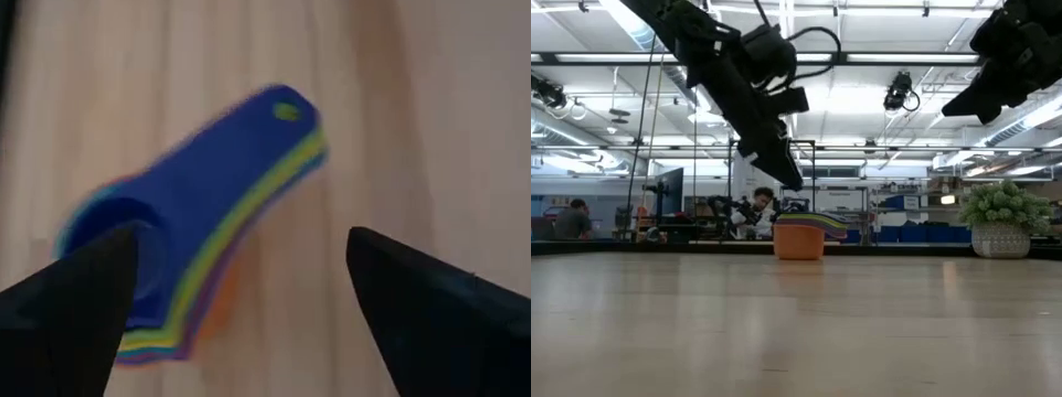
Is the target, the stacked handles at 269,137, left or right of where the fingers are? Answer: right
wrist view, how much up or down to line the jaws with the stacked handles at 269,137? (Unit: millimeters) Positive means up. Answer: 15
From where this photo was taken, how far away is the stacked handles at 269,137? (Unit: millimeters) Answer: 162
